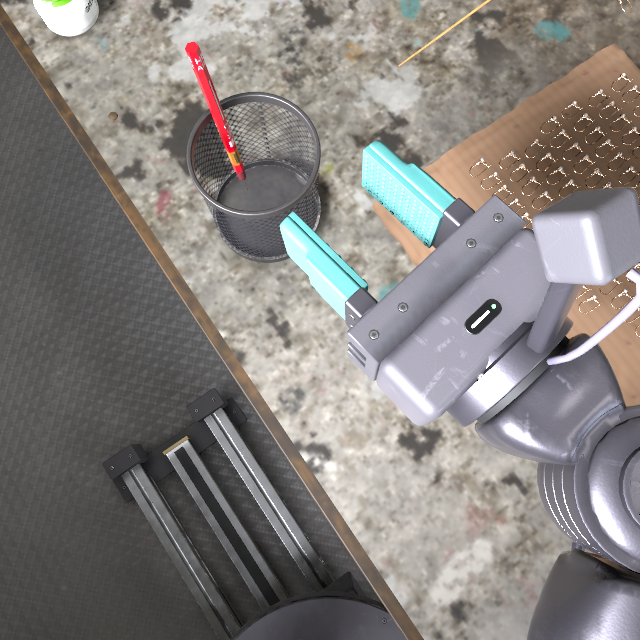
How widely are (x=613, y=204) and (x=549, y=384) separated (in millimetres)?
90

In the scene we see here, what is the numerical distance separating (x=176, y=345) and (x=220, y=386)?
13.4 centimetres

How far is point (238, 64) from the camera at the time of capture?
1.536 ft

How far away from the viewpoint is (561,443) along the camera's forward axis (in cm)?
22.8

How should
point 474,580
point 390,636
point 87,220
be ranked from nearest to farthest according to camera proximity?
point 474,580, point 390,636, point 87,220

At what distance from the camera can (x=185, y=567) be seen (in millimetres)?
1124

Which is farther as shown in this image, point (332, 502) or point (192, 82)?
point (192, 82)

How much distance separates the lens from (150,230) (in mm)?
441

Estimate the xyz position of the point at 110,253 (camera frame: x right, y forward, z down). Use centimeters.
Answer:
(-47.6, 129.3, -15.1)

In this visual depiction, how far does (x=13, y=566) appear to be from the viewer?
3.810 ft

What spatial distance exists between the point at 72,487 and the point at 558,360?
118.9 cm

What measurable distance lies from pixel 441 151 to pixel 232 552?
95.4 centimetres

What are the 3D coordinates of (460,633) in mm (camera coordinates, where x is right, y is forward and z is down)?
(95, 384, 211)

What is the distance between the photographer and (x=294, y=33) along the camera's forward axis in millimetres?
474

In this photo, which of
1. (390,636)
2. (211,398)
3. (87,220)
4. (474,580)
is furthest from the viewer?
(87,220)

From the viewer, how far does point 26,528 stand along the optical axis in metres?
1.176

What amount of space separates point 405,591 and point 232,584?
875 mm

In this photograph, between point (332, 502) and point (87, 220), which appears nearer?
point (332, 502)

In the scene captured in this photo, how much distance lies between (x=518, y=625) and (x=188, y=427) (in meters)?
0.918

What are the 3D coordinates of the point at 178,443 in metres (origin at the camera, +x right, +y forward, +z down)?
(-0.294, 1.181, 0.256)

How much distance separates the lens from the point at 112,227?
130.5 centimetres

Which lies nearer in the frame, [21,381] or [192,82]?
[192,82]

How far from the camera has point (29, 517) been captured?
3.872 feet
